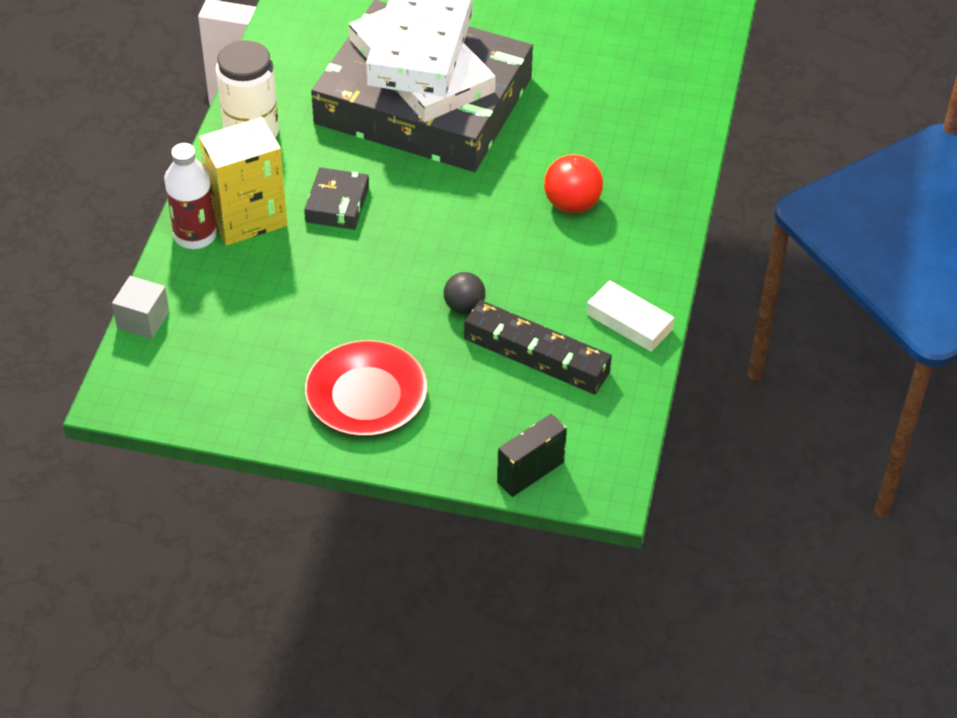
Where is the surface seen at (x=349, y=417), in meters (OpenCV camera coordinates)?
(-0.166, 0.075, 2.520)

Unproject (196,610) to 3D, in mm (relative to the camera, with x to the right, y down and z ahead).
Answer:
(-493, 441, 3441)

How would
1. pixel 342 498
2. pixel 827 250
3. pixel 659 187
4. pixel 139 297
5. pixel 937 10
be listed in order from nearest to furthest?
pixel 139 297
pixel 659 187
pixel 827 250
pixel 342 498
pixel 937 10

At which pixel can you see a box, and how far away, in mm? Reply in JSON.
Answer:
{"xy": [531, 454], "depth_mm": 2410}

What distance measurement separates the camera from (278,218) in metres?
2.724

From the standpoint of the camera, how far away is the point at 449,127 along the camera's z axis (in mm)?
2777

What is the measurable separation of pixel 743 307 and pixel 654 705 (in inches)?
36.63

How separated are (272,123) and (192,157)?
0.784 feet

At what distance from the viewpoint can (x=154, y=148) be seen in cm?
418.2

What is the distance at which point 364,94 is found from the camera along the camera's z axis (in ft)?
9.248

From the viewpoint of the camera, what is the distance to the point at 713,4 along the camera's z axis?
3.059 metres

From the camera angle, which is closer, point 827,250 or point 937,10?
point 827,250

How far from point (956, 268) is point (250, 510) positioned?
1323mm

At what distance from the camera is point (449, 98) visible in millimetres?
2777

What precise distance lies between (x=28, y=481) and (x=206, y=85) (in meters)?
1.103

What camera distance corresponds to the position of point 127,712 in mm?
3310

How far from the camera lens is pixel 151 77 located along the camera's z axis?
432.5 centimetres
